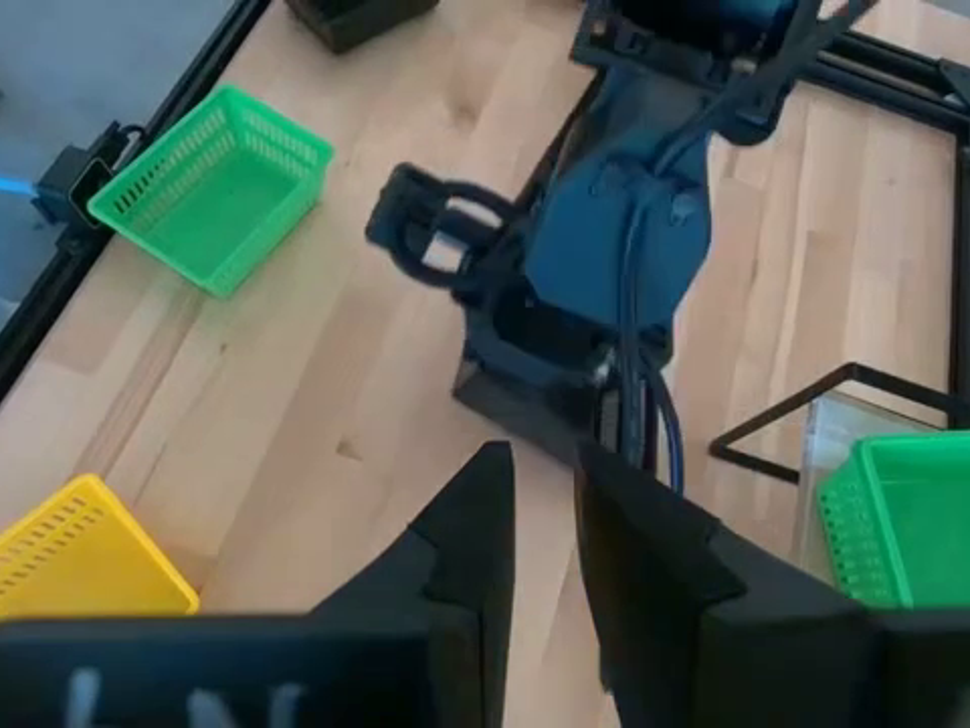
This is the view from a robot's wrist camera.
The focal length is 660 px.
Measured side to side, is the green basket at pixel (213,195) larger than 31 centimetres? Answer yes or no.

No.

What's the depth of the yellow basket at pixel (73,565) in this frame, in centimetres?

43.1

